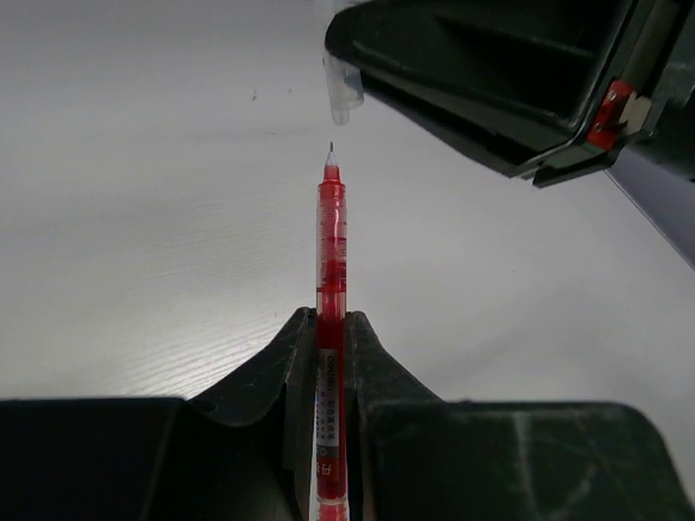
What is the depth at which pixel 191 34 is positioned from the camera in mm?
505

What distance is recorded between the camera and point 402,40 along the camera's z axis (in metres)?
0.144

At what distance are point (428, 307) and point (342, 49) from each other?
28.0 cm

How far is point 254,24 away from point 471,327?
17.01 inches

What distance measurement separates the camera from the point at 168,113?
42.2 centimetres

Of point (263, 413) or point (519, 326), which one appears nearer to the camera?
point (263, 413)

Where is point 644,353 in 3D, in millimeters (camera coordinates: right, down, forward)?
(295, 93, 460)

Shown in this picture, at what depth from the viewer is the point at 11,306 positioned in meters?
0.280

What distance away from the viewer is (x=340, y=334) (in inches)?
5.39

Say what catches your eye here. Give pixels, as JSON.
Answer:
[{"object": "thin red transparent plastic pen", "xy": [331, 243]}]

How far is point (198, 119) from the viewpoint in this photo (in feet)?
1.416

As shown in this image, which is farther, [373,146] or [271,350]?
[373,146]

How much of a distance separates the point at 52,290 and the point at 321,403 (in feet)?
0.802

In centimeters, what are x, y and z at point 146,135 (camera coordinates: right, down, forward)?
(-17.0, -10.5, 39.7)

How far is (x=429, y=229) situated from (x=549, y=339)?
0.150 m

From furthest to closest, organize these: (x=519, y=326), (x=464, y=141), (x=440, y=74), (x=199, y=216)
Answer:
(x=519, y=326) > (x=199, y=216) > (x=464, y=141) > (x=440, y=74)

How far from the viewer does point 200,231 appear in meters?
0.360

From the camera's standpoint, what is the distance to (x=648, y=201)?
66.8cm
